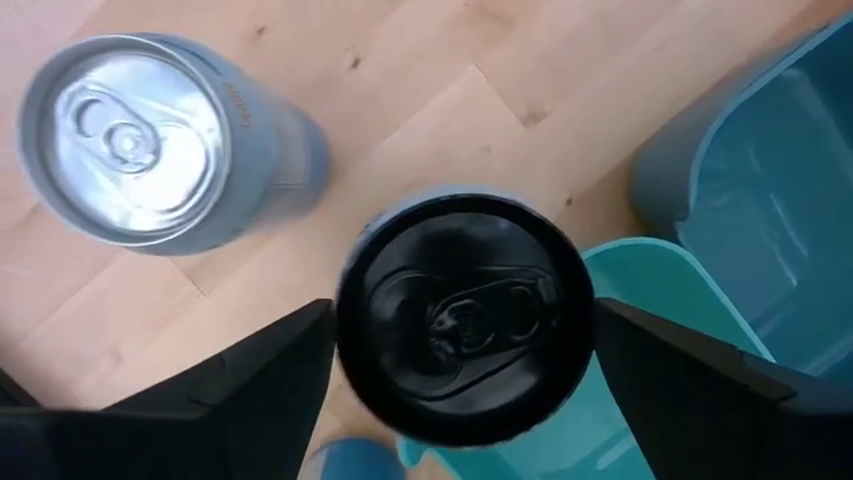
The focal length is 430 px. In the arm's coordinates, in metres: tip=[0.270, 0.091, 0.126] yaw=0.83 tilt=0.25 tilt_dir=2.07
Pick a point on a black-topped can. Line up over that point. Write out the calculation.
Black-topped can: pixel (463, 318)
Where the gripper would land: (470, 319)
Error right in the image ≈ -0.005 m
Error up in the image ≈ 0.005 m
Image right, in the arm's axes = (cos(yaw), sin(yaw)) = (cos(0.83), sin(0.83)) = (0.675, 0.738)
Image up, in the arm's axes = (-sin(yaw), cos(yaw)) = (-0.738, 0.675)
Move = error right × image right + error up × image up = -0.005 × (0.675, 0.738) + 0.005 × (-0.738, 0.675) = (-0.007, 0.000) m
Goal = tip + move = (0.270, 0.091) + (-0.007, 0.000) = (0.263, 0.091) m
Distance to move = √((-0.007)² + 0.000²) = 0.007 m
Lined up before moving (within 0.02 m)? 0.007 < 0.02, so yes
